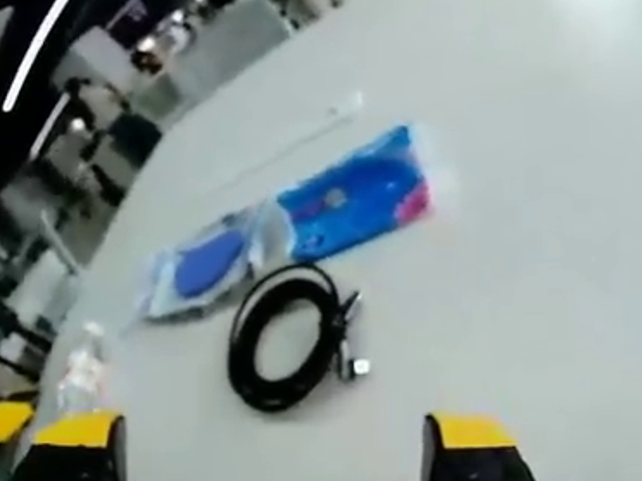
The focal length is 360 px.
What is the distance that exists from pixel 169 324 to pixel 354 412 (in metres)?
0.26

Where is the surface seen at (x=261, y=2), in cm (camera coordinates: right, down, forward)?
(-15.0, -71.5, 91.7)

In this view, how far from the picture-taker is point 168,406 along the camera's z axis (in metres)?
0.29

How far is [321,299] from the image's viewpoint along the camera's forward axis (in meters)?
0.24

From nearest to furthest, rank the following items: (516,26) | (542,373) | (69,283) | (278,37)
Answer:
(542,373) < (516,26) < (278,37) < (69,283)

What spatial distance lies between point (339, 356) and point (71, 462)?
16.6 centimetres

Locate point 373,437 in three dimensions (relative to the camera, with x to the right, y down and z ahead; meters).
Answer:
(0.032, 0.107, 0.179)

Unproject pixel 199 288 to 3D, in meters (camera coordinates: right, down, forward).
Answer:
(-0.123, 0.049, 0.355)

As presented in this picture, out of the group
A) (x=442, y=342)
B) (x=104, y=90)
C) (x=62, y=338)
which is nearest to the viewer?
(x=442, y=342)

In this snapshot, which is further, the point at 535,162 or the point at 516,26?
the point at 516,26

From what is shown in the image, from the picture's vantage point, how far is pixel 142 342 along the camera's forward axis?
38.6 cm

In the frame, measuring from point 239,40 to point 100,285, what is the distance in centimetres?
83.5

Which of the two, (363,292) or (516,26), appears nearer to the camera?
(363,292)

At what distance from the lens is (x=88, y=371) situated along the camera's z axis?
14.75 inches

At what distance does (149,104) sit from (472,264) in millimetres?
2780

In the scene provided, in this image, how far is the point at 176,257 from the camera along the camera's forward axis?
431 millimetres

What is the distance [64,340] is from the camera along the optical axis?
23.02 inches

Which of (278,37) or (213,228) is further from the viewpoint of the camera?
(278,37)

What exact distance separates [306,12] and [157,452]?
2900 mm

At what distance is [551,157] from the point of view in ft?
0.71

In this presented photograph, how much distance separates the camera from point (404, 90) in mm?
377

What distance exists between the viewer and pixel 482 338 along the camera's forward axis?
7.08 inches

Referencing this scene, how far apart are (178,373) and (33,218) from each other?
504.6 cm
